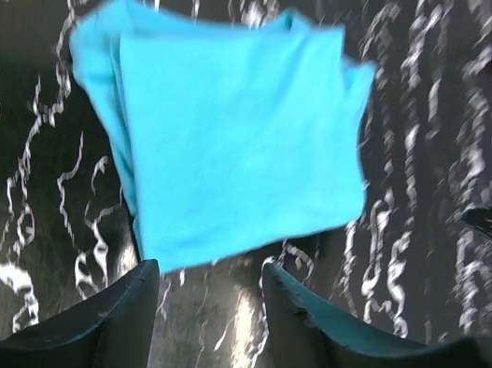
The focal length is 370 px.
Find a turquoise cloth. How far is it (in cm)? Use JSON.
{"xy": [231, 123], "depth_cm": 30.0}
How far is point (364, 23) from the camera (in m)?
0.398
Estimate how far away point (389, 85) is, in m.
0.413
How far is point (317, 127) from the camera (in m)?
0.333
